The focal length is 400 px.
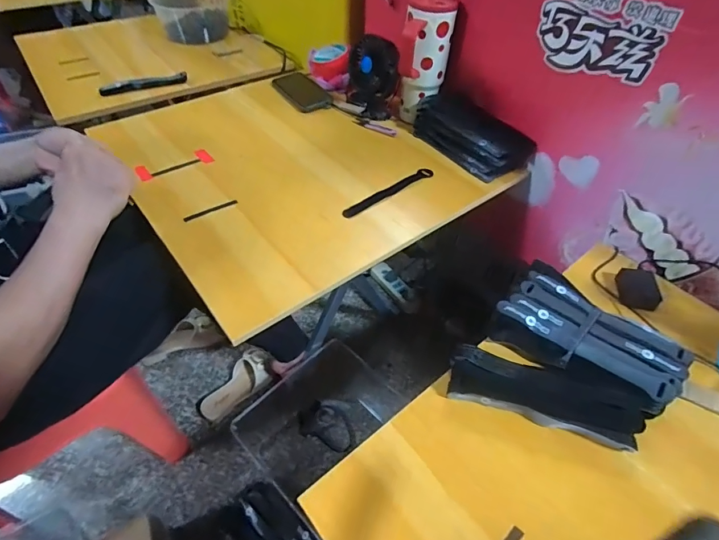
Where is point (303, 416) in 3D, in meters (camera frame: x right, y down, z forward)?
(-0.133, 0.346, 0.956)

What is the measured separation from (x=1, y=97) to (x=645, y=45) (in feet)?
9.016

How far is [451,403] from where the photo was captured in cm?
46.5

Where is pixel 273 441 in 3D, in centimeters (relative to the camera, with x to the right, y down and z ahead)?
(-19.6, 39.1, 92.4)

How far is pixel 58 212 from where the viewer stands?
486mm

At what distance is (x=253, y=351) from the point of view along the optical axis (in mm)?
1021

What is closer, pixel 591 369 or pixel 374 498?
pixel 374 498

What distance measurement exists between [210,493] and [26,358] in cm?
57.5

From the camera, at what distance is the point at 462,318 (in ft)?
3.858

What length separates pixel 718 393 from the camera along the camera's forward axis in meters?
0.488

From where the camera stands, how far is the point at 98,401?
658 mm

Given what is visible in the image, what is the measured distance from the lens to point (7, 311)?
418 millimetres

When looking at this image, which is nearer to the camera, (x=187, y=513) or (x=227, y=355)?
(x=187, y=513)

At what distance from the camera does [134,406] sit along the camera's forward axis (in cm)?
73.4

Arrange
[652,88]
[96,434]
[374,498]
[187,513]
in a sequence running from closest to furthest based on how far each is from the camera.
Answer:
1. [374,498]
2. [652,88]
3. [187,513]
4. [96,434]

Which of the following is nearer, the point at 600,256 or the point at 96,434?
the point at 600,256

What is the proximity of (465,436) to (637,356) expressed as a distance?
0.228 metres

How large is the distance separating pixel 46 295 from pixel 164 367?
0.638m

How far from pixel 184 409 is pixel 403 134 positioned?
814mm

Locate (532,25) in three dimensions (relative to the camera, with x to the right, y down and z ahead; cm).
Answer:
(30.1, -42.4, 70.2)

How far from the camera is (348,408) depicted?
3.191 ft

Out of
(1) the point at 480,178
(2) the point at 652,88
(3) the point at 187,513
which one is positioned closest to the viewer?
(2) the point at 652,88

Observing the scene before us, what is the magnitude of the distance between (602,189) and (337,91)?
25.10 inches
